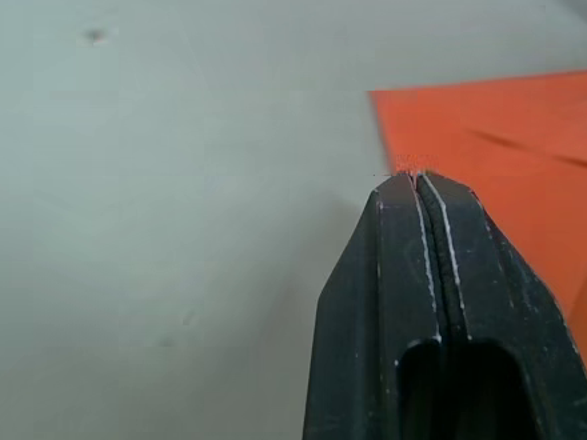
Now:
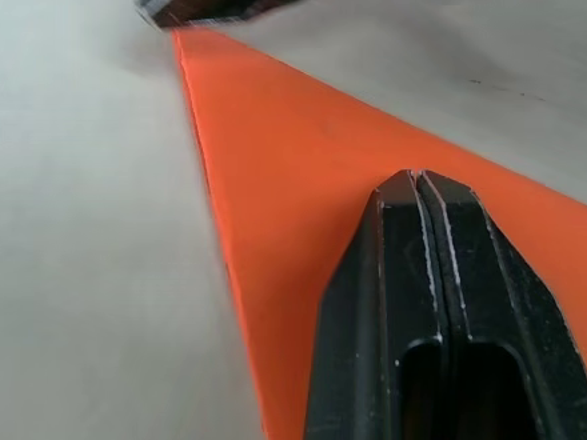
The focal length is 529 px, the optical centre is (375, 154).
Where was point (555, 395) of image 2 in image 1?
on the gripper
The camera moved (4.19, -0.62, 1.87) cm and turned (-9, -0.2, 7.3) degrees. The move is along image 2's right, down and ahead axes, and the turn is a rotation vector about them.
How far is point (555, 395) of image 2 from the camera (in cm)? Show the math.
In image 1: it moves with the camera, so can't triangulate
Depth ≈ 5.5 cm
